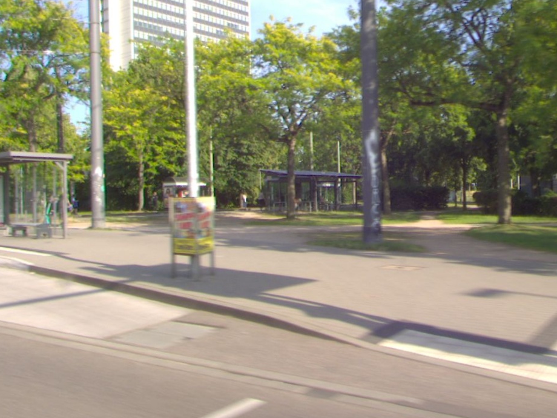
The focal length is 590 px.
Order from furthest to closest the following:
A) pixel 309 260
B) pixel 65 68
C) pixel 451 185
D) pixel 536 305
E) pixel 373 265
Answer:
pixel 451 185 → pixel 65 68 → pixel 309 260 → pixel 373 265 → pixel 536 305

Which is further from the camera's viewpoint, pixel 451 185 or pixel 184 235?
pixel 451 185

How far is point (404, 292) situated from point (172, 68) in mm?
29183

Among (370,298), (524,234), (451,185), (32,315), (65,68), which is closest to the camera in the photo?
(370,298)

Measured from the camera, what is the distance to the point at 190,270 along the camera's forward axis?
10845 millimetres

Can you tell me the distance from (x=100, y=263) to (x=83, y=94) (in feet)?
62.7

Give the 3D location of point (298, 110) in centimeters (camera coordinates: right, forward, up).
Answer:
(106, 2990, 474)

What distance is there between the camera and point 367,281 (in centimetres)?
902

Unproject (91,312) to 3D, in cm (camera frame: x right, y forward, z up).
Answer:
(-240, 825, -129)

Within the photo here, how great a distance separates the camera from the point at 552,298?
7293 mm

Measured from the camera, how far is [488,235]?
1725cm

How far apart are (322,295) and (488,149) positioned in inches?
1651

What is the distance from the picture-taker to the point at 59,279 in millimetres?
11177

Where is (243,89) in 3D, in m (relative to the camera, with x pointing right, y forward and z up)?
(-1.93, 34.62, 6.62)

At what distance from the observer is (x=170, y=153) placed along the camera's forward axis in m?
58.8

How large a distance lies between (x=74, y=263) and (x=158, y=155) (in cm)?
4931

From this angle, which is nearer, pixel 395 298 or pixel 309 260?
pixel 395 298

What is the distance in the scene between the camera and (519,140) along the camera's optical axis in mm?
42620

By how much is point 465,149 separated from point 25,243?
1399 inches

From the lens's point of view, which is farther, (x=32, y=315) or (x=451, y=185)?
(x=451, y=185)

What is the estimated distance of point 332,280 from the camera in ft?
30.3

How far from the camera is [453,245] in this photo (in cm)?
1503

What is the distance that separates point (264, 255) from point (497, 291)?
6.34 m
